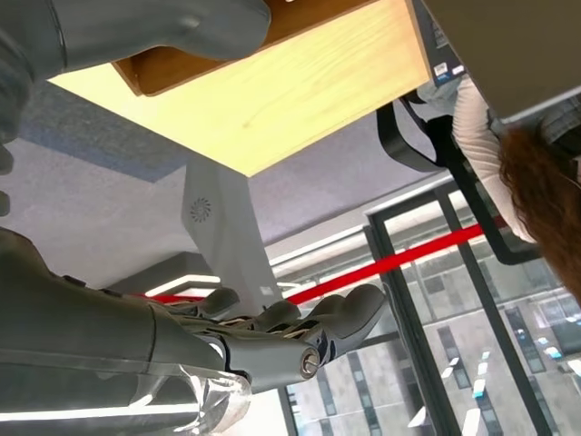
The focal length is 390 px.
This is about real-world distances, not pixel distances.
how far away is the spot at pixel (138, 64) from the spot at pixel (463, 98)
77.6 cm
Quick one: depth of the spot at pixel (431, 115)?
124.1 cm
Say the depth of the spot at pixel (559, 136).
75.6 cm
How much greater is the camera distance to the spot at pixel (218, 225) than to the spot at pixel (482, 163)?
45.5 cm
